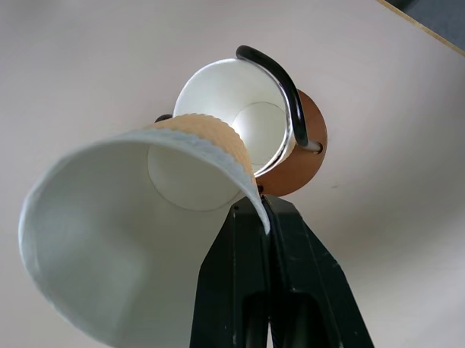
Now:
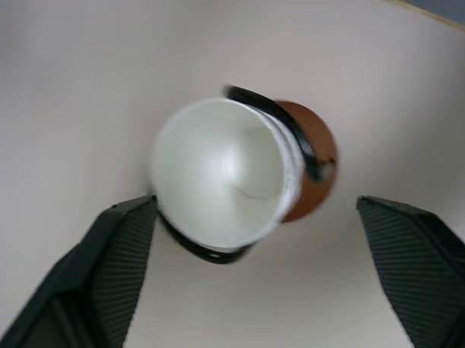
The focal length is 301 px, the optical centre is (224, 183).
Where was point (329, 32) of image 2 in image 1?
[339, 33]
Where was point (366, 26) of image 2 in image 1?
[373, 34]
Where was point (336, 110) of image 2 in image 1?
[334, 104]
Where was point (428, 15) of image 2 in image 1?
[429, 33]
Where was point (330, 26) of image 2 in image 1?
[342, 28]
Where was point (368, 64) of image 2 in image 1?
[369, 67]
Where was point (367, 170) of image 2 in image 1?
[352, 163]
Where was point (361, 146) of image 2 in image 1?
[350, 141]
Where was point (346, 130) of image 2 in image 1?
[339, 124]
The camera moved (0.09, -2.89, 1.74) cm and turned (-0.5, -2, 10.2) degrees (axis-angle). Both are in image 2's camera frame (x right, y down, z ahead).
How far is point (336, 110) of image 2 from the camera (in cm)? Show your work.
In image 1: (334, 104)
Lens distortion: small
Corrected for the turn = (334, 104) rotated by (0.5, 2, -10.2) degrees = (330, 81)
Disparity in y = 81 - 110 = -29 px
Pixels from centre = 81 - 183 = -102 px
Depth = (focal length * move down - pixels from centre * move ahead) / disparity = (301 * (-2.89) - (-102) * 1.74) / (-29) = (-869.89 - (-177.48)) / (-29) = -692.41 / (-29) = 23.9 cm
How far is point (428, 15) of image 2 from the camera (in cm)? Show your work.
In image 1: (429, 33)
Lens distortion: small
Corrected for the turn = (429, 33) rotated by (0.5, 2, -10.2) degrees = (415, -10)
Disparity in y = -10 - 15 = -25 px
Pixels from centre = -10 - 183 = -193 px
Depth = (focal length * move down - pixels from centre * move ahead) / disparity = (301 * (-2.89) - (-193) * 1.74) / (-25) = (-869.89 - (-335.82)) / (-25) = -534.07 / (-25) = 21.4 cm
